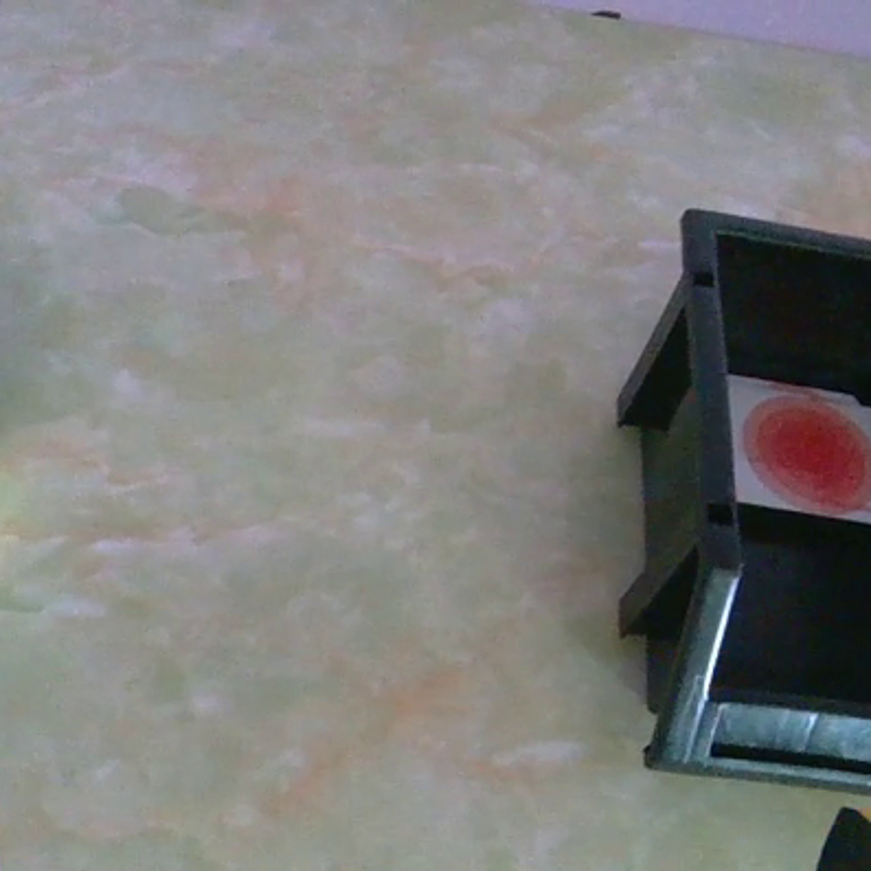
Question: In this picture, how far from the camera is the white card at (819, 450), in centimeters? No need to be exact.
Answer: 33 centimeters

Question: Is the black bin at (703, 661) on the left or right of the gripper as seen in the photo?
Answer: right

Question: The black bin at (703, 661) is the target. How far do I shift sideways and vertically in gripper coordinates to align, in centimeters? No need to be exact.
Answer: right 8 centimeters; down 7 centimeters

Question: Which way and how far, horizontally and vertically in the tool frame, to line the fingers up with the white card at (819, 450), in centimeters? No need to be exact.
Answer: right 16 centimeters; down 6 centimeters

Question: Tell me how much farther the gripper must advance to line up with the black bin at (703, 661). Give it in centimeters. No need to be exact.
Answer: 12 centimeters

